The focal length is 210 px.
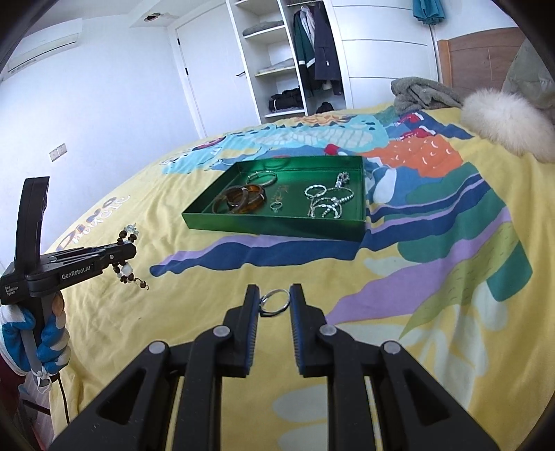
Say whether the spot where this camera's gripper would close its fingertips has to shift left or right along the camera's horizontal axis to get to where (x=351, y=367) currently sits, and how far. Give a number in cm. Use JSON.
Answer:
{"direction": "right", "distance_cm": 2.3}

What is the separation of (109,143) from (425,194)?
2217 mm

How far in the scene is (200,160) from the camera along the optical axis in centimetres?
73.6

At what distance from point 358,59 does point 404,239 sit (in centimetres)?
148.8

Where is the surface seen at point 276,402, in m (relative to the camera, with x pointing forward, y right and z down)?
(0.134, 0.002, 0.139)

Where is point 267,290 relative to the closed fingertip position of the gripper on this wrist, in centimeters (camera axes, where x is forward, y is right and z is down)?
(10.5, -0.9, 2.8)

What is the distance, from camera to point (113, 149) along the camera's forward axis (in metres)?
1.445

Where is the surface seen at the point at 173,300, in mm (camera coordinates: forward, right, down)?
(251, -134, 89)

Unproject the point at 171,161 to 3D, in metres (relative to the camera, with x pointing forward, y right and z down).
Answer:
(0.889, -0.493, -0.343)

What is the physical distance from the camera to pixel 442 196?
0.246m

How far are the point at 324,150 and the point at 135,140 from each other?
2.044 m

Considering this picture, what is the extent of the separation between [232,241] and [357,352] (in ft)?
0.873

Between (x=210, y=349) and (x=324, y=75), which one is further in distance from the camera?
(x=324, y=75)

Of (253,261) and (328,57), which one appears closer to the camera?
(253,261)

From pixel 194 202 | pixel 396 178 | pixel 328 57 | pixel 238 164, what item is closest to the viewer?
pixel 396 178

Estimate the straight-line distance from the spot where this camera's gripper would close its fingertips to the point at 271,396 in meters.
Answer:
0.101

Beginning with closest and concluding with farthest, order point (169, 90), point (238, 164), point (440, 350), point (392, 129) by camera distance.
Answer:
point (440, 350), point (238, 164), point (392, 129), point (169, 90)

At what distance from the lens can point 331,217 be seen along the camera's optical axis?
307 millimetres

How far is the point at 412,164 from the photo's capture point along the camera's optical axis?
330 millimetres

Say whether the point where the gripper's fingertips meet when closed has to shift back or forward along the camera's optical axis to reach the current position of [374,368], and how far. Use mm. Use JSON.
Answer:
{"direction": "back", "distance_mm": 71}

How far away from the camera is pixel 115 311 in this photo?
0.252 meters

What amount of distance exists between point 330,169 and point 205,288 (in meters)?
0.339

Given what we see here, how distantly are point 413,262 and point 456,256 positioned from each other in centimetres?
5.4

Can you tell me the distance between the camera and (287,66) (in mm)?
1283

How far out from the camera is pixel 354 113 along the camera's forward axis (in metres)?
0.899

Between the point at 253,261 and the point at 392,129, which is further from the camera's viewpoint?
the point at 392,129

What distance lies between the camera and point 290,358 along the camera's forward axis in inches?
6.60
